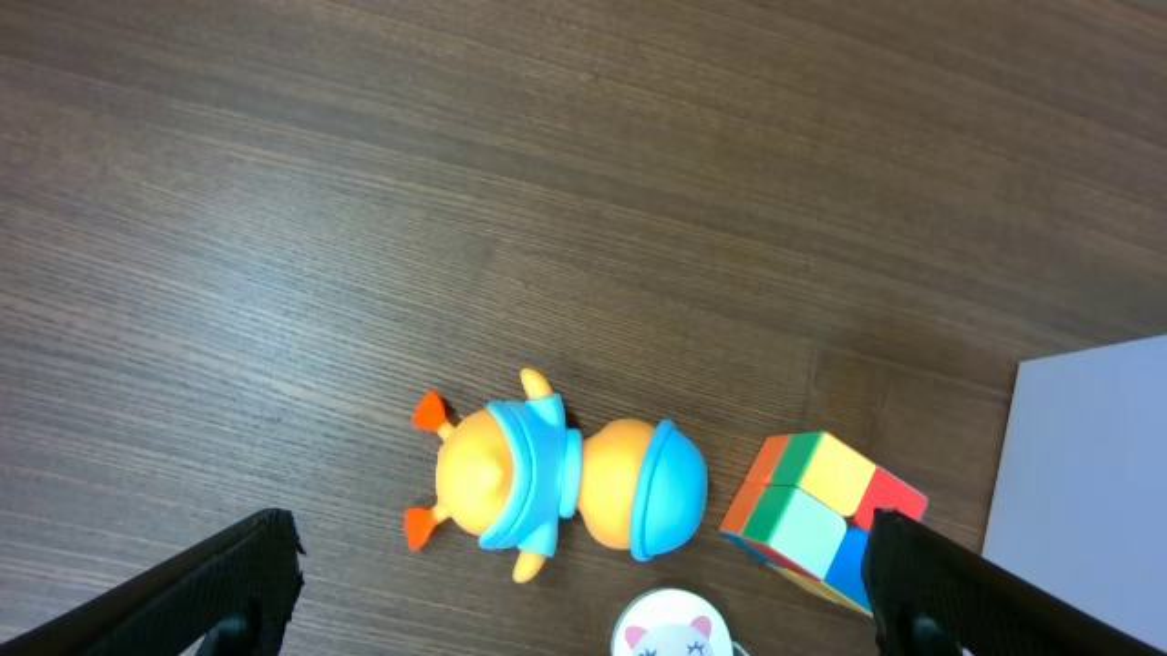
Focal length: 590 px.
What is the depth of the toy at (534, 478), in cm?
22.0
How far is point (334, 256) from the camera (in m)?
0.269
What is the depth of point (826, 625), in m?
0.259
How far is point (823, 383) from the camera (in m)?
0.286
